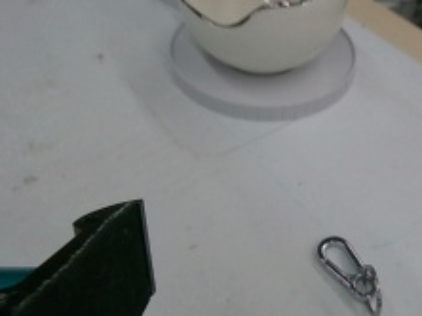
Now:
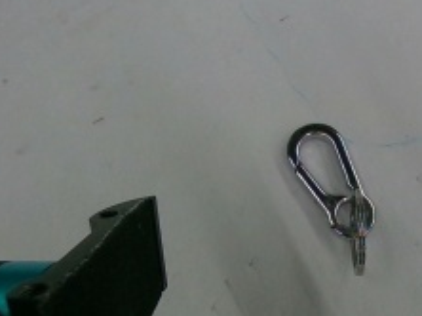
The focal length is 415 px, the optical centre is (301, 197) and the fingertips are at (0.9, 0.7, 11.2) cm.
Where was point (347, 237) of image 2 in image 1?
[364, 298]
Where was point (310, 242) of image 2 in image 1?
[340, 307]
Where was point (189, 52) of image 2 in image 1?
[246, 205]
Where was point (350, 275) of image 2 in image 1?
out of view
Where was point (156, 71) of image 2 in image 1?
[227, 216]
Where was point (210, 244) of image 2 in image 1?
[276, 315]
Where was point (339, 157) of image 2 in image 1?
[349, 254]
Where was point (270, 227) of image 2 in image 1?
[314, 300]
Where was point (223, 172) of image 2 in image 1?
[278, 270]
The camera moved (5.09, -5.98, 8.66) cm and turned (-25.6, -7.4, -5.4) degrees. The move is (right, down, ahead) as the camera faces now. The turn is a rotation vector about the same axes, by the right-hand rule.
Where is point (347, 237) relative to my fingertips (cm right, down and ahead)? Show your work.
In image 1: (364, 298)
Lens distortion: small
With the camera's turn undone = (364, 298) rotated by (25.6, 7.4, 5.4) degrees = (419, 118)
Disparity in y = 118 − 237 = -119 px
Pixels from centre = 118 − 197 = -79 px
Depth = (focal length × move down − pixels from centre × move ahead) ÷ disparity = (415 × (-5.98) − (-79) × 8.66) ÷ (-119) = (-2481.7 − (-684.14)) ÷ (-119) = -1797.56 ÷ (-119) = 15.1 cm
Right of the camera = (x − centre x) × depth ÷ focal length = (347 − 301) × 15.1 ÷ 415 = 1.7 cm
Down from the camera = (y − centre y) × depth ÷ focal length = (237 − 197) × 15.1 ÷ 415 = 1.5 cm
From the fingertips = (right, down, depth) − fingertips = (1.7, 1.5, 15.1) − (0.9, 0.7, 11.2) = (0.8, 0.8, 3.9) cm
Is that point where the fingertips would close? no
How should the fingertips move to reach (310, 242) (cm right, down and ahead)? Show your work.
In image 1: (340, 307)
Lens distortion: small
With the camera's turn undone = (340, 307) rotated by (25.6, 7.4, 5.4) degrees = (393, 124)
Disparity in y = 124 − 242 = -118 px
Pixels from centre = 124 − 197 = -73 px
Depth = (focal length × move down − pixels from centre × move ahead) ÷ disparity = (415 × (-5.98) − (-73) × 8.66) ÷ (-118) = (-2481.7 − (-632.18)) ÷ (-118) = -1849.52 ÷ (-118) = 15.7 cm
Right of the camera = (x − centre x) × depth ÷ focal length = (310 − 301) × 15.7 ÷ 415 = 0.3 cm
Down from the camera = (y − centre y) × depth ÷ focal length = (242 − 197) × 15.7 ÷ 415 = 1.7 cm
From the fingertips = (right, down, depth) − fingertips = (0.3, 1.7, 15.7) − (0.9, 0.7, 11.2) = (-0.6, 1.0, 4.5) cm
Is that point where the fingertips would close? no
